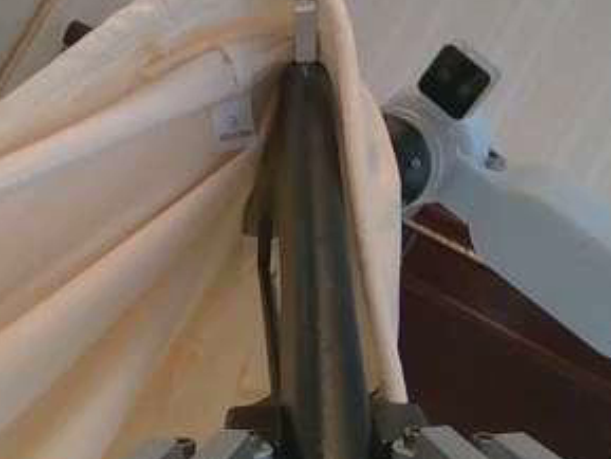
<question>Which one's nearer, the spot at x=32, y=28 or the spot at x=554, y=134?
A. the spot at x=554, y=134
B. the spot at x=32, y=28</question>
<answer>A. the spot at x=554, y=134</answer>
<question>Camera-to-spot at x=474, y=318 range?
A. 1.91 meters
B. 0.80 meters
C. 0.51 meters
D. 1.23 meters</question>
<answer>A. 1.91 meters</answer>
<question>Is the spot at x=599, y=151 or the spot at x=75, y=17 the nearer one?
A. the spot at x=599, y=151
B. the spot at x=75, y=17</question>
<answer>A. the spot at x=599, y=151</answer>
